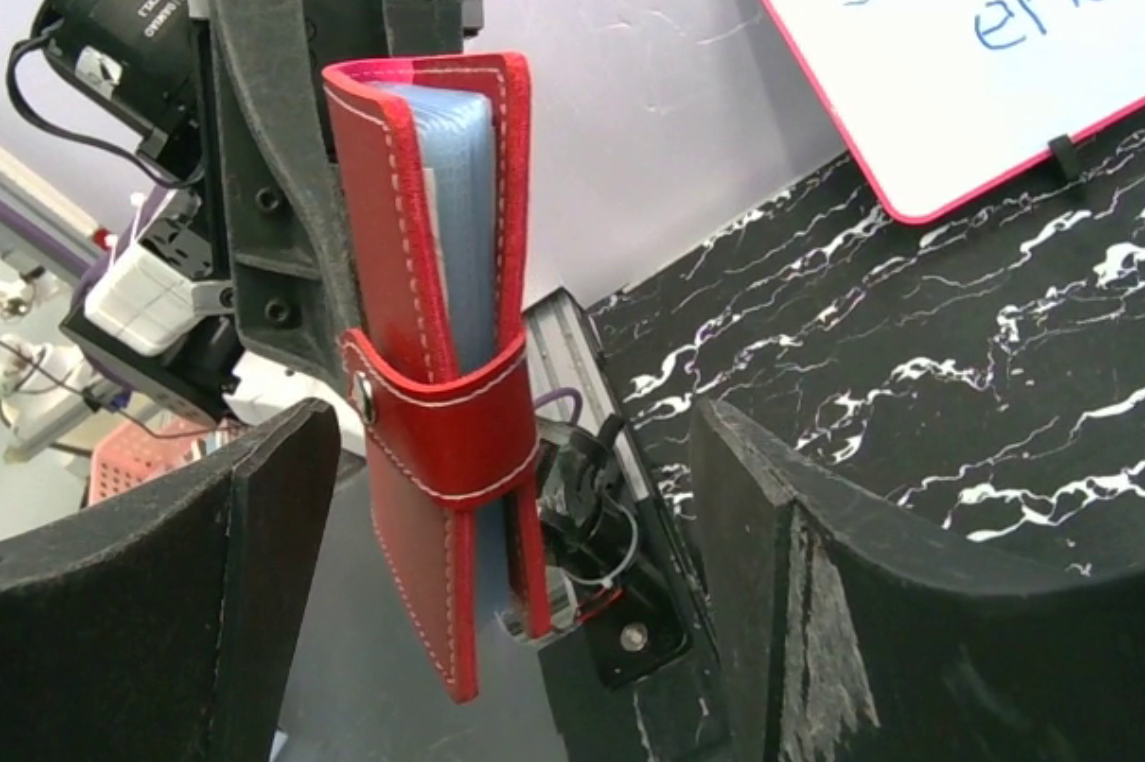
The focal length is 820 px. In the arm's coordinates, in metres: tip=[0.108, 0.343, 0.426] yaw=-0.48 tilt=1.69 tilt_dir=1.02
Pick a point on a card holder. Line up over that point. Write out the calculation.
Card holder: pixel (453, 439)
Going straight down, the gripper lands at: (509, 417)
Error right in the image ≈ 0.004 m
Error up in the image ≈ -0.021 m
Image right, in the arm's axes = (cos(yaw), sin(yaw)) = (cos(-0.48), sin(-0.48)) = (0.887, -0.462)
Image up, in the arm's axes = (-sin(yaw), cos(yaw)) = (0.462, 0.887)
Move = error right × image right + error up × image up = 0.004 × (0.887, -0.462) + (-0.021) × (0.462, 0.887) = (-0.006, -0.020) m
New position = tip + move = (0.108, 0.343) + (-0.006, -0.020) = (0.102, 0.323) m
Length of the move = √((-0.006)² + (-0.020)²) = 0.021 m
Lined up before moving (within 0.02 m)? 0.021 ≥ 0.02, so no
